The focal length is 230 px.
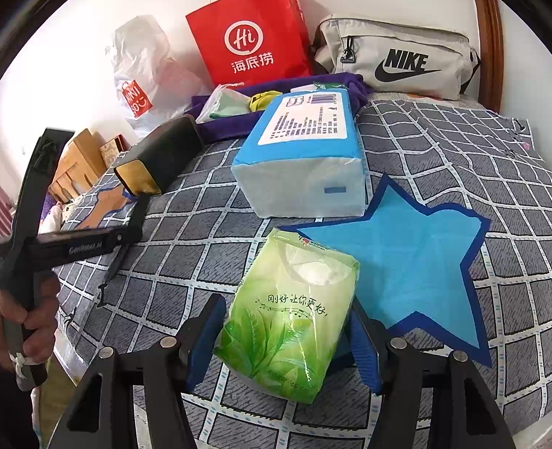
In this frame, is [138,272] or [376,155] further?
[376,155]

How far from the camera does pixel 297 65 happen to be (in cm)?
38.5

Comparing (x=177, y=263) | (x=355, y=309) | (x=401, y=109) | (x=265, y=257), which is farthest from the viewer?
(x=401, y=109)

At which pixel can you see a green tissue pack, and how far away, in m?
(289, 310), 0.095 m

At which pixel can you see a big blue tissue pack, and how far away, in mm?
(301, 153), 138 mm

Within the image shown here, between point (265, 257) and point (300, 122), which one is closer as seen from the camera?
point (265, 257)

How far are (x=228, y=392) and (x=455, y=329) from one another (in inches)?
5.27

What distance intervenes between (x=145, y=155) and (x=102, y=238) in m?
0.138

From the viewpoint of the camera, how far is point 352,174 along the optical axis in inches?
5.35

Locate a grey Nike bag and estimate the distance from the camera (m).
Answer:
(395, 60), 0.300 m

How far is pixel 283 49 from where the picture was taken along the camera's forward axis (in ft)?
1.191

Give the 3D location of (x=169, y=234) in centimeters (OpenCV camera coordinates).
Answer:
(-10.5, 0.8, 20.7)

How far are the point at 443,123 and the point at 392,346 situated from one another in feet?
1.096

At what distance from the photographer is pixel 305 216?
173 millimetres

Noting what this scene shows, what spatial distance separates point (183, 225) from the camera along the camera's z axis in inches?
8.24

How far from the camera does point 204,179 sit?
0.255 metres

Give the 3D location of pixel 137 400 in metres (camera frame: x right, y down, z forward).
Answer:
(-0.099, 0.119, 0.098)

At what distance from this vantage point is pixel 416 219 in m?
0.143

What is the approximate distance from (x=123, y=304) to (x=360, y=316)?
193 mm

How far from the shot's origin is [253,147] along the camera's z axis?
6.19 inches
